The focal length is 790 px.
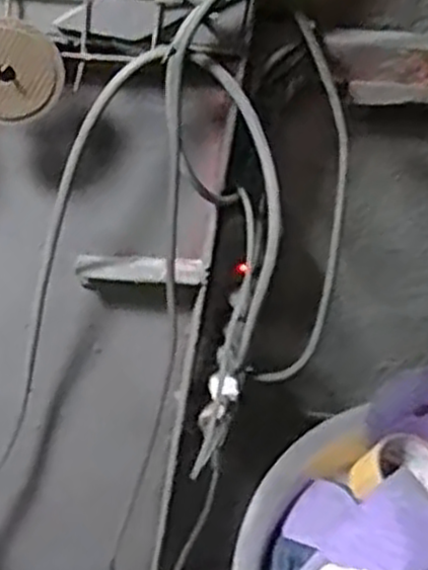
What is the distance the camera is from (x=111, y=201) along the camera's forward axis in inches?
27.47

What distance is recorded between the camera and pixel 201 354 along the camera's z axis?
816 millimetres

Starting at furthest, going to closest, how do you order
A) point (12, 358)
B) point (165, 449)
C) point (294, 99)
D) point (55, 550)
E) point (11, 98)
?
point (55, 550), point (165, 449), point (12, 358), point (294, 99), point (11, 98)

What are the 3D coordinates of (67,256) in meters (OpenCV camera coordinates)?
(-0.135, -0.026, 0.715)

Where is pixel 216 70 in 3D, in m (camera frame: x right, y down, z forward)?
(0.002, -0.166, 0.604)

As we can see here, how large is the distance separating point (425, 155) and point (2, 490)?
1.891 ft

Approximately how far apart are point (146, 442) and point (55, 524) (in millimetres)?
181

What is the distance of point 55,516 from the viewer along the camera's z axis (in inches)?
37.49

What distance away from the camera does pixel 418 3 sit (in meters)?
0.701

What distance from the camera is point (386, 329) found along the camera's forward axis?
2.991 ft

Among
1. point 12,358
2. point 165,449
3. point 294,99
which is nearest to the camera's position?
point 294,99

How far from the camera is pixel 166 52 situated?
0.588 meters

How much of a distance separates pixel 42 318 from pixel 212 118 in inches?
9.99

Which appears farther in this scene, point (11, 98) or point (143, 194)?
point (143, 194)

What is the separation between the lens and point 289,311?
0.881 meters

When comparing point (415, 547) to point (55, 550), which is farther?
point (55, 550)

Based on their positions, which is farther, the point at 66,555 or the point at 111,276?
the point at 66,555

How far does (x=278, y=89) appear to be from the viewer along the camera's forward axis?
0.669m

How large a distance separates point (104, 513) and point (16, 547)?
147mm

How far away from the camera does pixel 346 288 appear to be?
880 mm

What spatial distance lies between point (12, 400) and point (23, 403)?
0.039 feet

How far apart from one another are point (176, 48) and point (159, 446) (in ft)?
1.554

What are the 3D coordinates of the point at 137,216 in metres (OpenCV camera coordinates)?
(-0.071, -0.064, 0.722)
